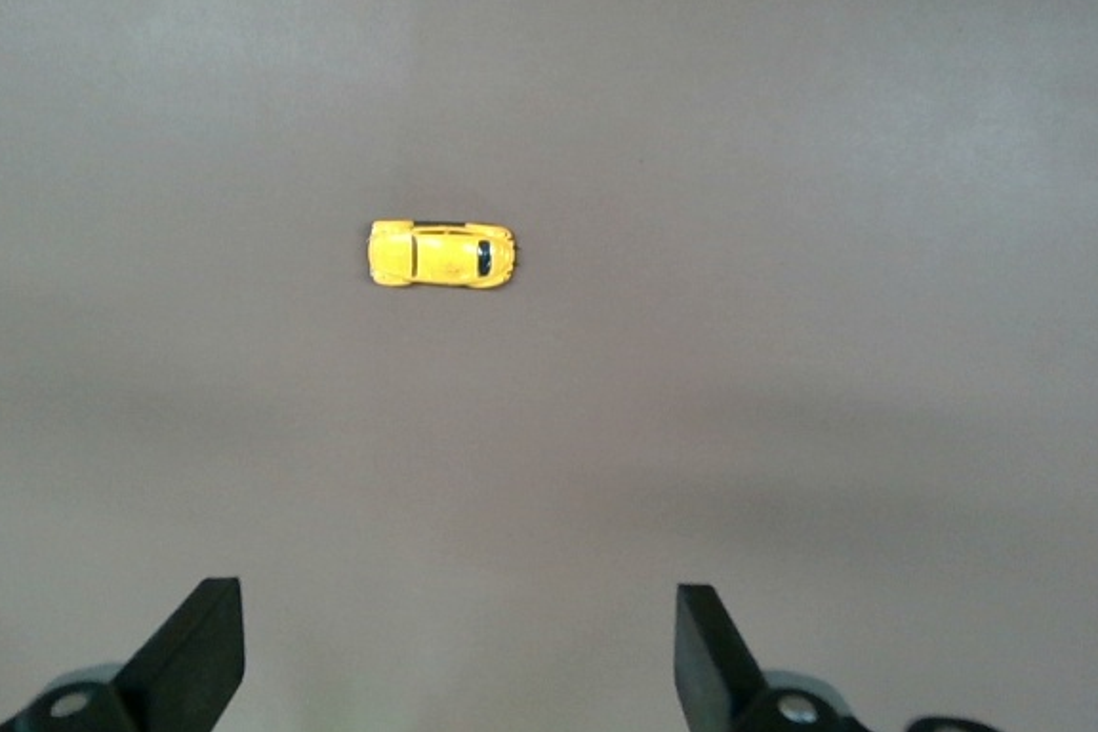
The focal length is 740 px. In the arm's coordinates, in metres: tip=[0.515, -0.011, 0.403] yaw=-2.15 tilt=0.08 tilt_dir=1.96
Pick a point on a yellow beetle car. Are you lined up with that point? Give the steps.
Yellow beetle car: at (439, 252)
Where the gripper would land: (517, 314)
Gap right in the picture ≈ -0.054 m
Gap up in the picture ≈ 0.050 m
Picture right, in the arm's axes = (cos(yaw), sin(yaw)) = (cos(-2.15), sin(-2.15)) = (-0.547, -0.837)
Picture up, in the arm's axes = (-sin(yaw), cos(yaw)) = (0.837, -0.547)
Move = gap right × picture right + gap up × picture up = -0.054 × (-0.547, -0.837) + 0.050 × (0.837, -0.547) = (0.071, 0.018) m
New position = tip + move = (0.515, -0.011) + (0.071, 0.018) = (0.586, 0.007) m
Length of the move = √(0.071² + 0.018²) = 0.073 m
Lined up (within 0.02 m)? 0.073 ≥ 0.02, so no
